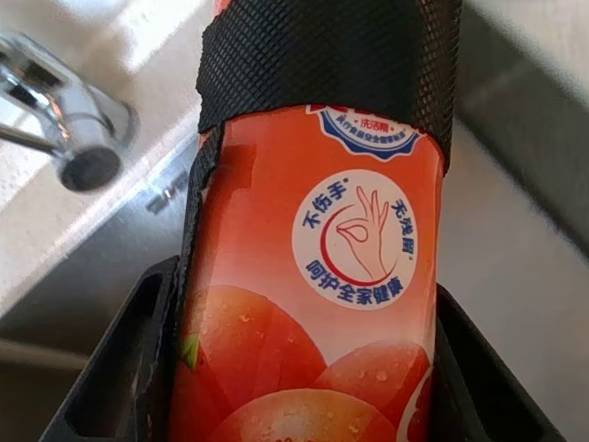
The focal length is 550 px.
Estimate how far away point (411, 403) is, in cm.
9.4
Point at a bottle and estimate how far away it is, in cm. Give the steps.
Pixel: (306, 332)
Edges: (179, 334), (432, 351)
Apparent size = √((432 − 179)² + (351 − 334)²) = 254 px
True size ≈ 4.6 cm
Distance from the camera = focal length × true size / apparent size = 550 × 4.6 / 254 = 10.0 cm
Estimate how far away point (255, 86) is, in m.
0.102
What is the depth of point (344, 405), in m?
0.090
